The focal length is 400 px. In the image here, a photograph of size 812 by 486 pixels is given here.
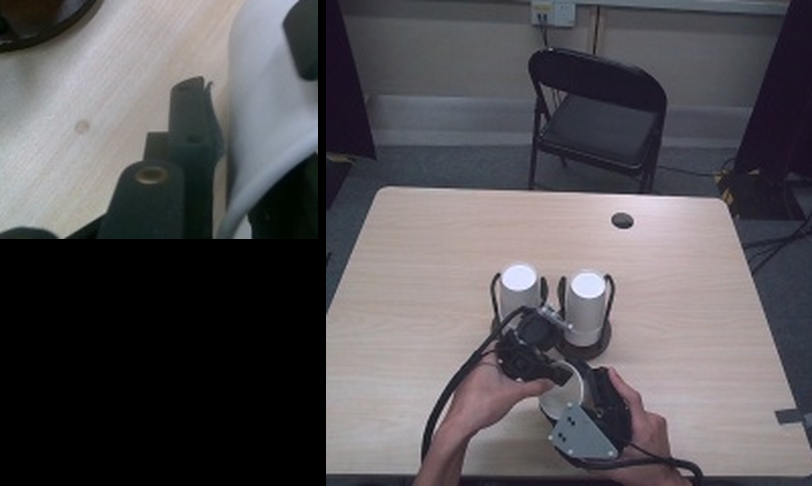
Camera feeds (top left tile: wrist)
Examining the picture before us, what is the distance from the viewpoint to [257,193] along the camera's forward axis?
0.07 m

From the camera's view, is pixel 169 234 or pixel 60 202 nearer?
pixel 169 234

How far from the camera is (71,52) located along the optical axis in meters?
0.18

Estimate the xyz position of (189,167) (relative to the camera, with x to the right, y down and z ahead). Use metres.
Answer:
(0.006, 0.009, 0.077)

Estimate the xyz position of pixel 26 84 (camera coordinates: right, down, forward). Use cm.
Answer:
(-5.7, -1.6, 17.8)

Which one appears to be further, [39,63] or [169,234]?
[39,63]

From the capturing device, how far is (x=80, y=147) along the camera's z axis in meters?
0.18

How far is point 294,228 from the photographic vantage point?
7.7 cm

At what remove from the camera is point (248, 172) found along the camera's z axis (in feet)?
0.25

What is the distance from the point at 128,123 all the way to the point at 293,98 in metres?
0.11

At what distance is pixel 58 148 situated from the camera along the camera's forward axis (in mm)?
176

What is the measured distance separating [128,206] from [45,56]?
0.13 metres

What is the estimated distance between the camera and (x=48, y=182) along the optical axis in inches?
6.85

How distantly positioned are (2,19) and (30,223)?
3.28 inches

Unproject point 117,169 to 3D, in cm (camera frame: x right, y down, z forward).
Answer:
(-1.8, 2.1, 17.9)

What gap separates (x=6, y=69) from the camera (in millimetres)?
177

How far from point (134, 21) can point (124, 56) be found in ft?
0.06

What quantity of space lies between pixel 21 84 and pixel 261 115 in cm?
12.7

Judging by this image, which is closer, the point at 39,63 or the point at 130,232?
the point at 130,232

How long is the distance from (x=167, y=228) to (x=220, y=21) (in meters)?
0.15

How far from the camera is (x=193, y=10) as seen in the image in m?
0.20
